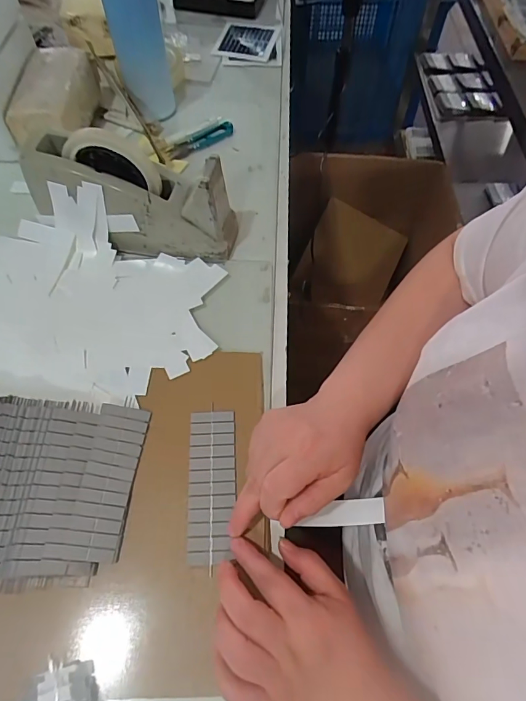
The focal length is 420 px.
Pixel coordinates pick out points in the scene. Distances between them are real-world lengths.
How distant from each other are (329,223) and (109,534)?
0.919 metres

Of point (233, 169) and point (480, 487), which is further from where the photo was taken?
point (233, 169)

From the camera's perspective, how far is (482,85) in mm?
1243

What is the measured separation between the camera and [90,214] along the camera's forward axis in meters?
0.453

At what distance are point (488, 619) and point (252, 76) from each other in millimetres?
757

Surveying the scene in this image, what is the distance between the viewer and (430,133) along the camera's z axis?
5.161 feet

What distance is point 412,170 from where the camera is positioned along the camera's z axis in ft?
3.219

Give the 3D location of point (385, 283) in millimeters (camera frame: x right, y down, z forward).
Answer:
(342, -189, 1190)

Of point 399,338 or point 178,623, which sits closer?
point 178,623

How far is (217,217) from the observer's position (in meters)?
0.451

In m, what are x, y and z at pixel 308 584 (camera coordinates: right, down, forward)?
(0.035, 0.178, 0.323)

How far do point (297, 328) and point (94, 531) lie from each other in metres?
0.519

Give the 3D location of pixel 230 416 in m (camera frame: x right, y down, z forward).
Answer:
(-0.030, 0.060, 0.391)

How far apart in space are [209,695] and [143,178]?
17.60 inches

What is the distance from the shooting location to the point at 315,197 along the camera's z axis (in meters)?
1.036

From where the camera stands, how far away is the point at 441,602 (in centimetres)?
25.2

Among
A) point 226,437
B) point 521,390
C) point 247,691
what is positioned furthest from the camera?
point 226,437

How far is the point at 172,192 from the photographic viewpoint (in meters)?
0.462

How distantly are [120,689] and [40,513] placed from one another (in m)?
0.135

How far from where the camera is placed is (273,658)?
0.276 meters

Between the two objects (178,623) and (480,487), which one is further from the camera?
(178,623)

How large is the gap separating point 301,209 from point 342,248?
0.150 m

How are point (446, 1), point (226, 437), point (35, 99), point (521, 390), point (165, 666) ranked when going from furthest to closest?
point (446, 1)
point (35, 99)
point (226, 437)
point (165, 666)
point (521, 390)
